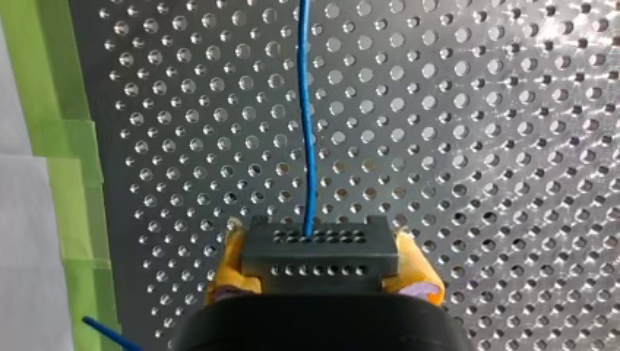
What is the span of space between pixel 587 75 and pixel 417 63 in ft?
0.341

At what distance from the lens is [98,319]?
0.356m

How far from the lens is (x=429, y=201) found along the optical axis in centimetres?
30.4

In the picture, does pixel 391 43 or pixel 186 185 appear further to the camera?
pixel 186 185

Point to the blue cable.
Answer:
[307,132]

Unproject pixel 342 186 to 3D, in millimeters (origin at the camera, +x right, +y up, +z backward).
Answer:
(22, 1, -307)

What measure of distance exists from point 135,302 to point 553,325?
0.315 meters

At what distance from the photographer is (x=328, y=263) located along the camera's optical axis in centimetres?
11.6

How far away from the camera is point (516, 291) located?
31.8 cm

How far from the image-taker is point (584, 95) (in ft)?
0.908

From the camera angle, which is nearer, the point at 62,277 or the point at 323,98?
the point at 323,98

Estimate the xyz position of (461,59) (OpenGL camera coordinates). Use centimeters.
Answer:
(9.4, 8.1, -27.8)

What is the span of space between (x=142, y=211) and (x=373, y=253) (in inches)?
10.02

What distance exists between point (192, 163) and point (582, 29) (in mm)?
265

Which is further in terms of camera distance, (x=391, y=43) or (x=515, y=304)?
(x=515, y=304)

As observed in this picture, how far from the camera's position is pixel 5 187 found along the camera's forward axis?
335 mm

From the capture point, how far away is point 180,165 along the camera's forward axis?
0.314m

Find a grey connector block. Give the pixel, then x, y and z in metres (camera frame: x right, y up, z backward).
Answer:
[320, 252], at (0.002, -0.017, -0.117)

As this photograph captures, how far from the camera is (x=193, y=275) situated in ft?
1.107
